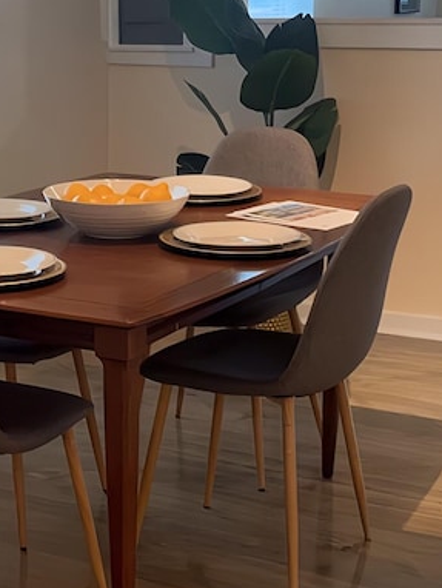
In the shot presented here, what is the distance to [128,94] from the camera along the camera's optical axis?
5122 mm

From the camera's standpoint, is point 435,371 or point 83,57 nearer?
point 435,371

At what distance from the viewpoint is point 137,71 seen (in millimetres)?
5077

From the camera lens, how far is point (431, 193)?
457cm

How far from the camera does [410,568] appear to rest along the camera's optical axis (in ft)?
9.13

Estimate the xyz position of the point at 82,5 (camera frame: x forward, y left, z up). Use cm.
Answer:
(491, 56, 117)

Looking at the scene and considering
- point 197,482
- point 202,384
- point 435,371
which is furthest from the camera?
point 435,371

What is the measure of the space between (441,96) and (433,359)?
37.8 inches

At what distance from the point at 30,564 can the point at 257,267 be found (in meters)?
0.91

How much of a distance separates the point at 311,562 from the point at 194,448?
2.58ft

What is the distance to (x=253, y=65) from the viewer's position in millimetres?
4466

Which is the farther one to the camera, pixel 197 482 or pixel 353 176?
pixel 353 176

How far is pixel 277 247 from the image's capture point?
2494 millimetres

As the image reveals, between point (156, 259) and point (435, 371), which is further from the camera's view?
point (435, 371)

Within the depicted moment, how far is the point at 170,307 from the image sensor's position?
213 centimetres

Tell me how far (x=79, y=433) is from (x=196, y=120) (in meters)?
1.85

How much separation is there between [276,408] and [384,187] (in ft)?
3.95

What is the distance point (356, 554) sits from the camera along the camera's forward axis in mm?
2839

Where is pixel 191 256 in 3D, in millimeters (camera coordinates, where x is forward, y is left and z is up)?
(2500, 61, 77)

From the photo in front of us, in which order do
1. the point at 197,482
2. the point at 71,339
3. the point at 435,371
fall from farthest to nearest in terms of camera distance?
the point at 435,371 → the point at 197,482 → the point at 71,339

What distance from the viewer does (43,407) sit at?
236cm

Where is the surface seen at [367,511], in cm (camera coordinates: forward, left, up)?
(298, -36, -53)

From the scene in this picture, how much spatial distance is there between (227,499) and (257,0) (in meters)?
3.84
